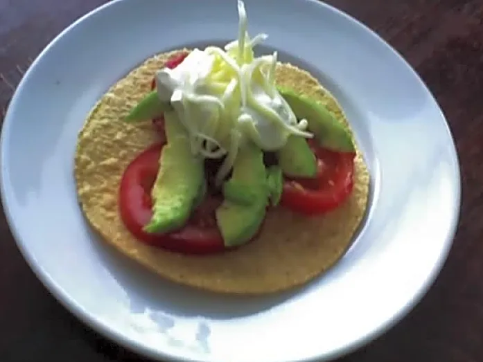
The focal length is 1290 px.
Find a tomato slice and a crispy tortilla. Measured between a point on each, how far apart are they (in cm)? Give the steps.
Tomato slice: pixel (141, 210), depth ≈ 61.3 cm
Crispy tortilla: pixel (231, 269), depth ≈ 60.9 cm
Difference across the image ≈ 5.1 cm
Depth difference = 61.3 − 60.9 = 0.4 cm
Distance = √(difference across the image² + depth difference²) = √(5.1² + 0.4²) = 5.1 cm
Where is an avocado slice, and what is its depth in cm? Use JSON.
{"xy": [175, 181], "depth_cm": 61.1}
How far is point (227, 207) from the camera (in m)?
0.612
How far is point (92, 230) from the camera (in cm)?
61.1
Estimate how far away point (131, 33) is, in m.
0.690
